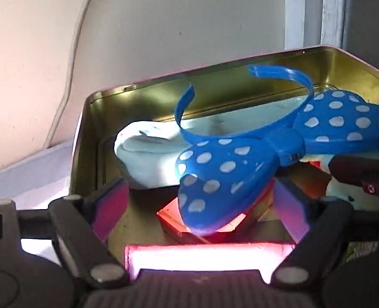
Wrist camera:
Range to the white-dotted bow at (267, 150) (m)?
0.196 metres

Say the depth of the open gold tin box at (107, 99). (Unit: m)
0.329 metres

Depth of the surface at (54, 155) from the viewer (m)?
0.362 metres

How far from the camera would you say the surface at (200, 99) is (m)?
0.357 metres

